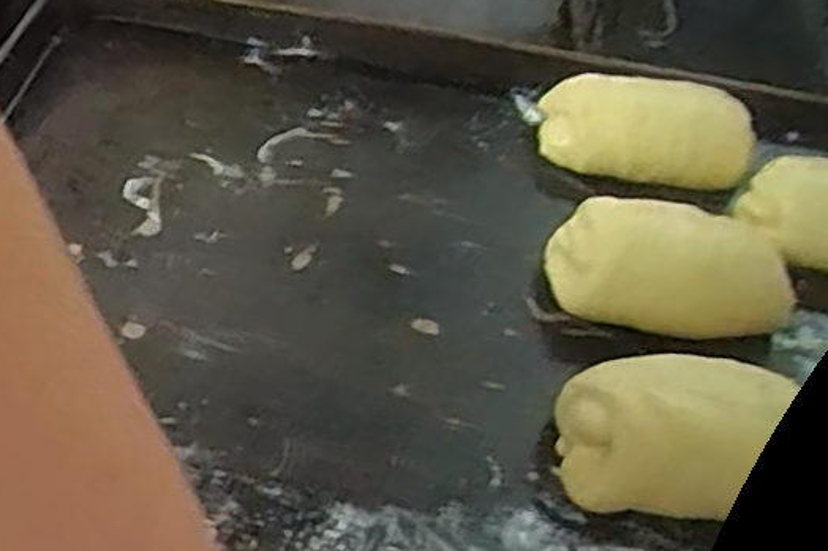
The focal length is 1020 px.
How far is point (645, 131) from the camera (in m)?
0.614
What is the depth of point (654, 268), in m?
0.524
